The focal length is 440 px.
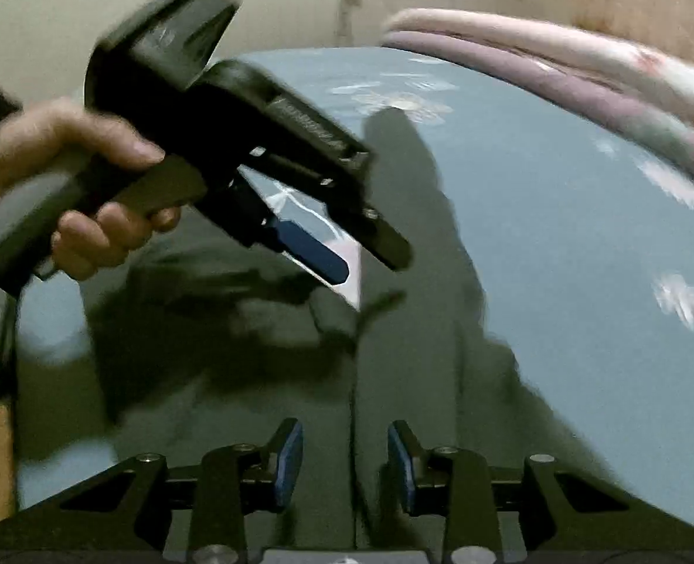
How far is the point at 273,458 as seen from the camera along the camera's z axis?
0.10m

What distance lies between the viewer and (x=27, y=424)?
0.16m

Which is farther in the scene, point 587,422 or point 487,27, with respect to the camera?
point 487,27

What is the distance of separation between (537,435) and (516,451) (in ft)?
0.04

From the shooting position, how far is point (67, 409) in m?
0.17

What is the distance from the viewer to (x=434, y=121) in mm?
494

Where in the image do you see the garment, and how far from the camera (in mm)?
(408, 349), 188 mm

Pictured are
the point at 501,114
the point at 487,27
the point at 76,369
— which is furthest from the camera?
the point at 487,27

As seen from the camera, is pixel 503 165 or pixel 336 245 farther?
pixel 503 165

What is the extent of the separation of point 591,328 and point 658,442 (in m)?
0.08

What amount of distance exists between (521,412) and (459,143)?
34.2cm

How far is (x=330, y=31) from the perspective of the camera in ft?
5.58

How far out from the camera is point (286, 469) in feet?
0.32

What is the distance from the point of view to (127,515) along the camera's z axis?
2.32 inches

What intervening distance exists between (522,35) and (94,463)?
40.38 inches

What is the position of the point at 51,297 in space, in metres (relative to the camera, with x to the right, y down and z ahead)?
(-0.185, 0.005, 0.229)

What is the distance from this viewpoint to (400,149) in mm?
389

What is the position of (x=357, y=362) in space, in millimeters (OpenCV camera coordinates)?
(4, 34, 181)
